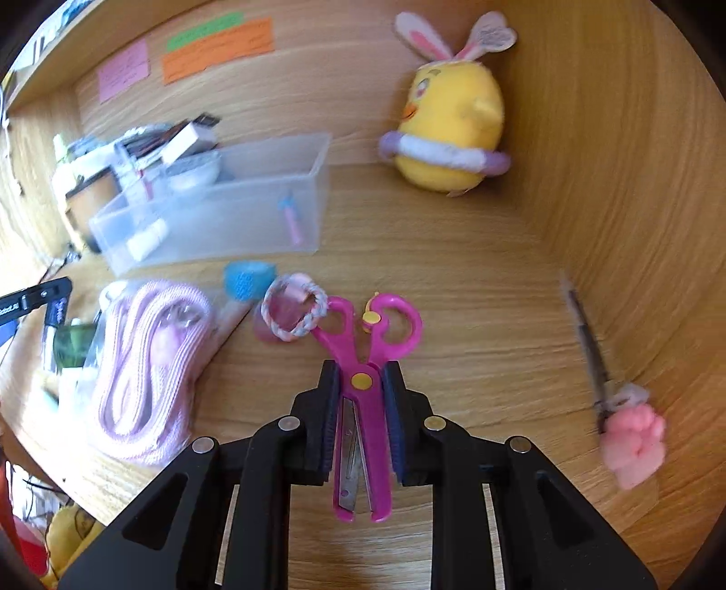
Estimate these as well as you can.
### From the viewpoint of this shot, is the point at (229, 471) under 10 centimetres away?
Yes.

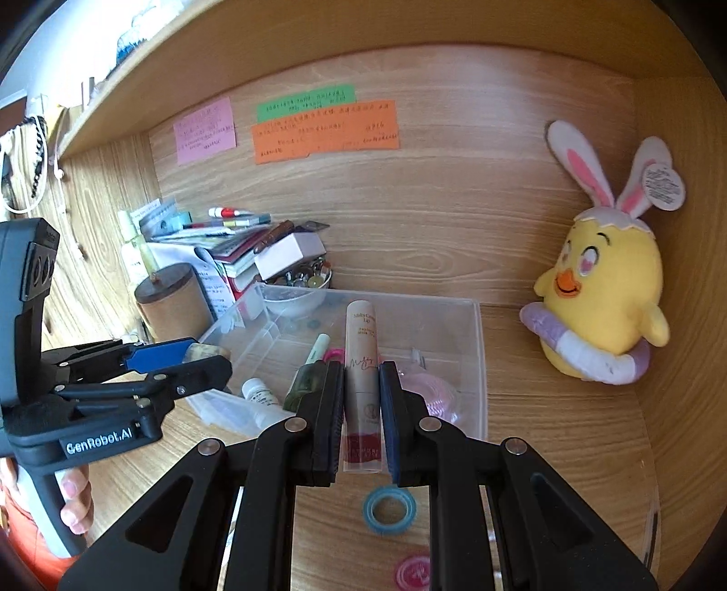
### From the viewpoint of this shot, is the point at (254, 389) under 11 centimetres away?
No.

